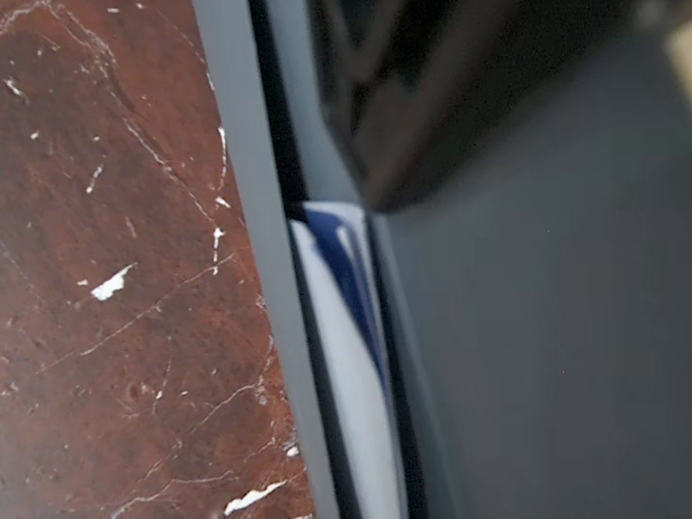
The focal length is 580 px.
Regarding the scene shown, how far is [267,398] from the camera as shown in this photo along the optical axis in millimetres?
186

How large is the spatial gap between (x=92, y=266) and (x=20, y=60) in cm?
5.7

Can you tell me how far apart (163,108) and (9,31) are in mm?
43

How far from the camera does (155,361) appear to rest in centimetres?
17.9

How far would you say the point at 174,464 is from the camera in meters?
0.178

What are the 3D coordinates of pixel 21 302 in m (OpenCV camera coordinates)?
(-0.089, 0.012, 0.171)

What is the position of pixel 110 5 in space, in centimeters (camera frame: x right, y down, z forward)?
(-6.8, -6.9, 18.2)

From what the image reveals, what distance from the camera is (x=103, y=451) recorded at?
0.568 ft

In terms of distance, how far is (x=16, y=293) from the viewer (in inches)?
6.72

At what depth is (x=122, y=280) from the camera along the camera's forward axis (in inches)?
7.00

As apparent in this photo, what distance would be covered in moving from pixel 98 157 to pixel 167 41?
0.129 feet

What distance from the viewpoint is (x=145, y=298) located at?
0.587 feet

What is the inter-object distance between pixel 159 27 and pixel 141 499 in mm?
132

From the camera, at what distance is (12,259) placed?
0.561ft

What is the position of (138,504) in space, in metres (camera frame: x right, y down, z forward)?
(-0.060, 0.068, 0.175)

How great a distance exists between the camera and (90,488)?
17.2 cm
